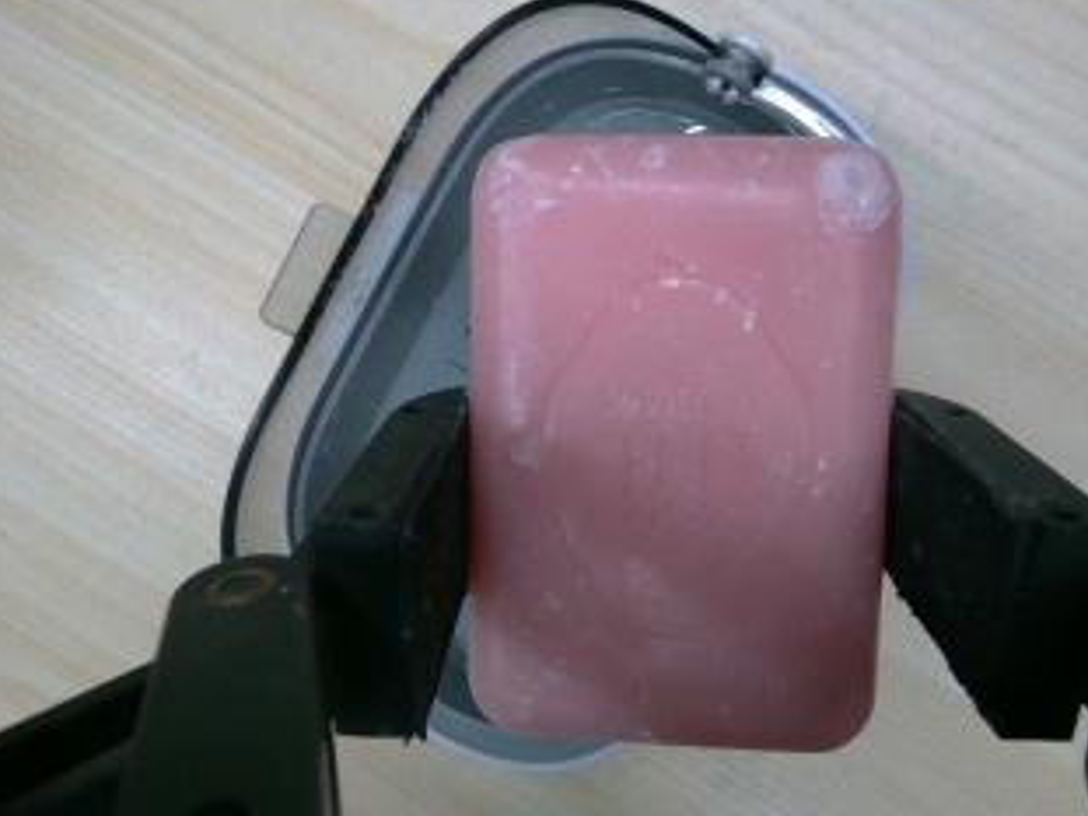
Picture-wise, is the pink soap bar up or down from the soap dish at 585,64? Answer: down
Using the soap dish at 585,64 as the baseline, is the pink soap bar closer to the camera or farther from it? Answer: closer
With an aperture of 24 mm, is the gripper wide enough for the pink soap bar? Answer: no
